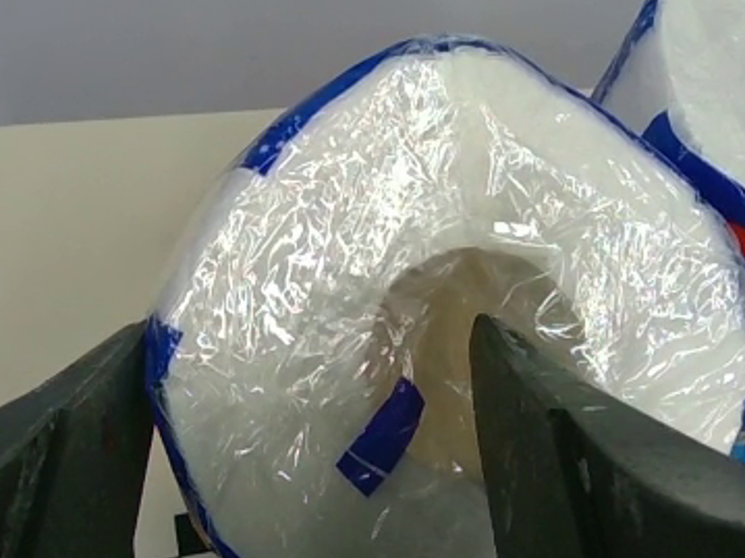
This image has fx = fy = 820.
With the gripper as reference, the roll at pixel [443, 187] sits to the right.
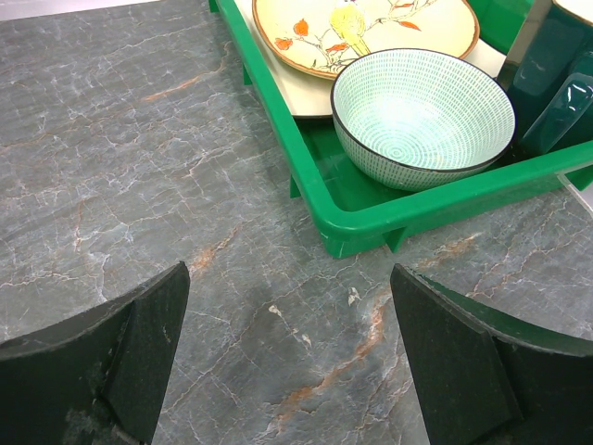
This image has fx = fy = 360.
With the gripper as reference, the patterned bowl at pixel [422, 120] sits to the right.
